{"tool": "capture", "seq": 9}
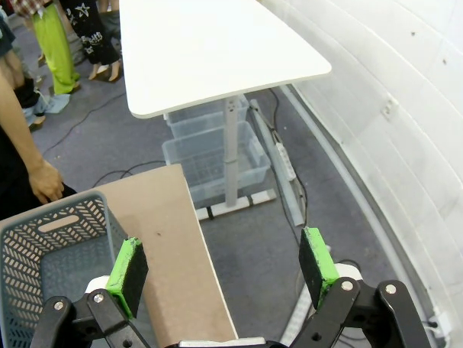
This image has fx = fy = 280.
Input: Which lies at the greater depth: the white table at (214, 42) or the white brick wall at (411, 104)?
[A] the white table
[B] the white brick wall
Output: B
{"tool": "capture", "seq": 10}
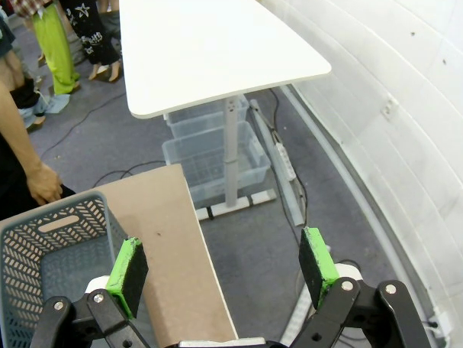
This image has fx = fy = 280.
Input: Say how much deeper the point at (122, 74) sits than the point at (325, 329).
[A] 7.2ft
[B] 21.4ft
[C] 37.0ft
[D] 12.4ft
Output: A
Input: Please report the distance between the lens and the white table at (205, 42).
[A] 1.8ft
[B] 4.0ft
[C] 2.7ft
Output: C
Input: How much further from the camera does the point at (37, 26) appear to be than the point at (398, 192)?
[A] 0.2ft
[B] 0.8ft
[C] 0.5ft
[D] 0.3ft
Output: B
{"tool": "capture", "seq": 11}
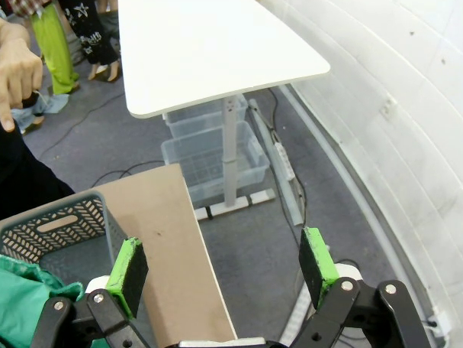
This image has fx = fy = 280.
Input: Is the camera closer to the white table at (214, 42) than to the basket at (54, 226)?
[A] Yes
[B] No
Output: B
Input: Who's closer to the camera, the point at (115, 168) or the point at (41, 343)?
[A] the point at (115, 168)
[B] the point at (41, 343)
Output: B
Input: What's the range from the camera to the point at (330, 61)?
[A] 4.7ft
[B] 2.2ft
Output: A
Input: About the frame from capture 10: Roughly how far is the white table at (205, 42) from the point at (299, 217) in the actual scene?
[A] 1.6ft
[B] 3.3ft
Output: B
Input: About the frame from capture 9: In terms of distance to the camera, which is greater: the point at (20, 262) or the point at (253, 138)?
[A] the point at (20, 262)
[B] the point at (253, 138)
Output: B
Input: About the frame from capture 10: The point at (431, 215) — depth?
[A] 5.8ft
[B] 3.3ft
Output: B
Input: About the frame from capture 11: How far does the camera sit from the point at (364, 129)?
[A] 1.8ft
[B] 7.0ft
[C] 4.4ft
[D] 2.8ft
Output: C
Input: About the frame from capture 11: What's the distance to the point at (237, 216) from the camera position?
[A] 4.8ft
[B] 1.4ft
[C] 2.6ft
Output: A
